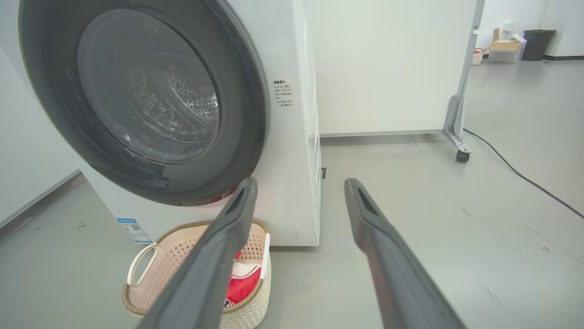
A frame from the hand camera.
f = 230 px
Q: Check whether the point at (219,57) lies at a greater depth than the point at (526,257). (yes/no)
A: No.
Q: How much more depth does the point at (513,262) have than the point at (501,310), in mm?
A: 76 mm.
Q: Distance of the point at (140,204) from the lens, in mm?
A: 550 mm.
